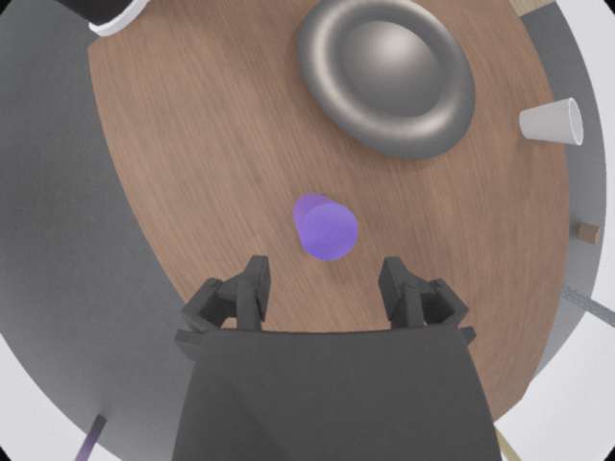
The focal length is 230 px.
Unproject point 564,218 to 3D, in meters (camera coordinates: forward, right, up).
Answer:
(0.290, 0.572, 0.027)

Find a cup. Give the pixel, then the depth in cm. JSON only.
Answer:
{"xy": [541, 125], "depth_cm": 18.5}

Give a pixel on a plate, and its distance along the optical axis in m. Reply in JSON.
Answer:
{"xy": [388, 75], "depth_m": 0.195}

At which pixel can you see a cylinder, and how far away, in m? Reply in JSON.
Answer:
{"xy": [325, 227], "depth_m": 0.149}

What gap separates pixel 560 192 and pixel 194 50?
657 mm

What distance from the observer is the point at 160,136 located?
0.188 meters

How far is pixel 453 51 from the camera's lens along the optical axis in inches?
7.24

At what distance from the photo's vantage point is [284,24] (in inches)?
6.86

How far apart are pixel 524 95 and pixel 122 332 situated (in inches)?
72.29

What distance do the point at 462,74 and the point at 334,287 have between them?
0.300 metres

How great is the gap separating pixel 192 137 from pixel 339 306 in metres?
0.237

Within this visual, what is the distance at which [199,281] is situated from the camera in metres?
0.228

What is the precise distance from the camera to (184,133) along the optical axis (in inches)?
7.55

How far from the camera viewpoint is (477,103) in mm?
215

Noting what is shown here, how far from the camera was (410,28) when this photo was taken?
180mm

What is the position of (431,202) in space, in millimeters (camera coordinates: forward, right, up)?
(237, 141, 32)

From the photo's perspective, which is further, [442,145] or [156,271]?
[156,271]

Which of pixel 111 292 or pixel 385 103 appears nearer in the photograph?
pixel 385 103

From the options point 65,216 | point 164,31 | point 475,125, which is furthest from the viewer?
point 65,216

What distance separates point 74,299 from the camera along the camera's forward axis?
894 mm
